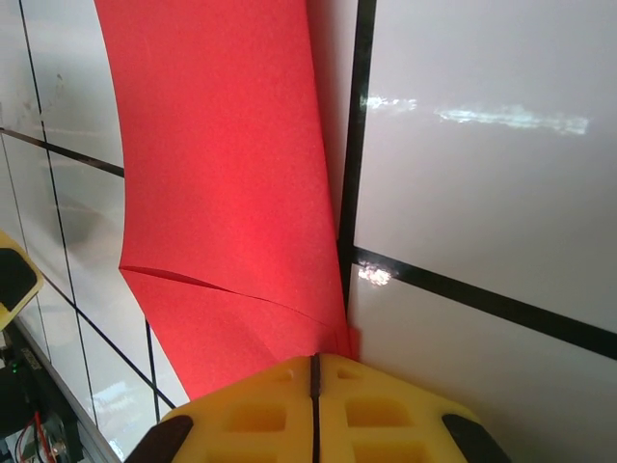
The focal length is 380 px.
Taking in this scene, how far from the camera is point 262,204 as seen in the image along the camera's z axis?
93 millimetres

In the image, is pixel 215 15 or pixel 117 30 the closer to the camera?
pixel 215 15

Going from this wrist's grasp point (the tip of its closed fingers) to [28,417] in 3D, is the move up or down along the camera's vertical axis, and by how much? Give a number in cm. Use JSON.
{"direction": "down", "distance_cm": 13.4}

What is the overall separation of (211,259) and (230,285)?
0.39 inches

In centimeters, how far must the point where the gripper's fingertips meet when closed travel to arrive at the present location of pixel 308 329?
1.2

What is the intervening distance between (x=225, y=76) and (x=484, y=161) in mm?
63

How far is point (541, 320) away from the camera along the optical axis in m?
0.059

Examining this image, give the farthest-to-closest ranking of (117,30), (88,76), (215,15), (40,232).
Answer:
(40,232) > (88,76) > (117,30) > (215,15)

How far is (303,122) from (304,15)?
0.066 ft

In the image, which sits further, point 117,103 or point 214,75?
point 117,103

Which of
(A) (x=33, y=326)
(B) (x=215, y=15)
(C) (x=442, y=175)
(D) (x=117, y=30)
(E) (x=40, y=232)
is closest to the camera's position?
(C) (x=442, y=175)

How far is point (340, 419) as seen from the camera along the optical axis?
0.205 feet

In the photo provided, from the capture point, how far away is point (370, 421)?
72 millimetres

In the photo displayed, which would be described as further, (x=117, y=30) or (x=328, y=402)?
(x=117, y=30)

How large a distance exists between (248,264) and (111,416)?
0.677 feet

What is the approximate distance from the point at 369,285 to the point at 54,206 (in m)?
0.215

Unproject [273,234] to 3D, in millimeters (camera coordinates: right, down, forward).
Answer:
(-9, 0, 93)

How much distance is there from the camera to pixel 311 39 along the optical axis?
0.247 feet

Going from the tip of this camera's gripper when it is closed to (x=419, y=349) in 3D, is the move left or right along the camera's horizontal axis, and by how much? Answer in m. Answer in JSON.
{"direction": "right", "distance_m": 0.020}

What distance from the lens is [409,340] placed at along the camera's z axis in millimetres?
76

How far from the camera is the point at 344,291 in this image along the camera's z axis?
8.5 centimetres

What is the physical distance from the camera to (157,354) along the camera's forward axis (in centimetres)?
16.6

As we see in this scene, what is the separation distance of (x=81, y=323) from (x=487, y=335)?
249mm

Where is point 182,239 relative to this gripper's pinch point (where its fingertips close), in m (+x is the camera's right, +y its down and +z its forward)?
(-0.042, -0.033, 0.028)

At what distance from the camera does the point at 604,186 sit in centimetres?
5.0

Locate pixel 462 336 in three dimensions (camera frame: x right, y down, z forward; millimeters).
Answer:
(28, 18, 68)

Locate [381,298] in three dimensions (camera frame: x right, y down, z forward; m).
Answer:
(0.015, 0.013, 0.079)
